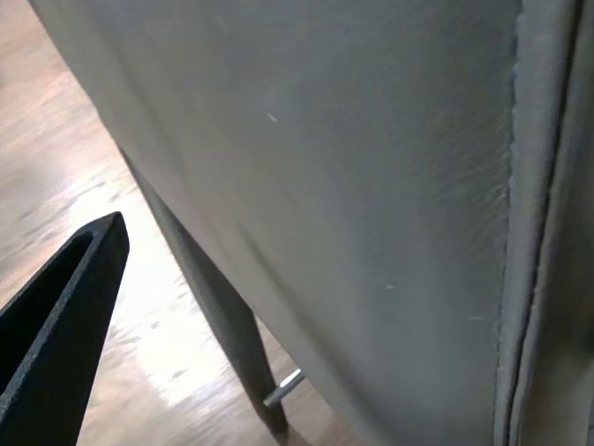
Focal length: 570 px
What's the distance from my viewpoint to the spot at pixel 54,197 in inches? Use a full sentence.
The spot at pixel 54,197 lies at roughly 49.0 in from the camera.
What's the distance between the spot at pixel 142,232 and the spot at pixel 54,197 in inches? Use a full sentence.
The estimated distance from the spot at pixel 54,197 to the spot at pixel 142,232 is 10.4 in.
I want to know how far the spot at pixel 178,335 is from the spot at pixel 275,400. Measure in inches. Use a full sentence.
The real-world distance between the spot at pixel 178,335 and the spot at pixel 275,400 is approximately 9.2 in.
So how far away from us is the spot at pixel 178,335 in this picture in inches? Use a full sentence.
The distance from the camera to the spot at pixel 178,335 is 36.8 in.
